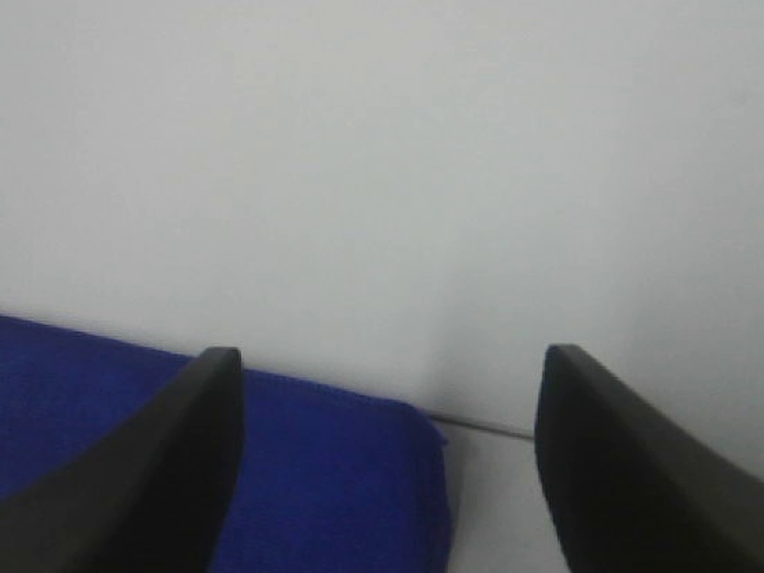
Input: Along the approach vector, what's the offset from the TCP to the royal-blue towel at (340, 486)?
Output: 4.9 cm.
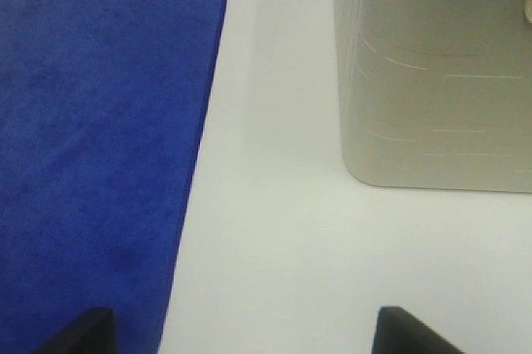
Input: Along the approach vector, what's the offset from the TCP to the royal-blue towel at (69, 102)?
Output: 36.7 cm.
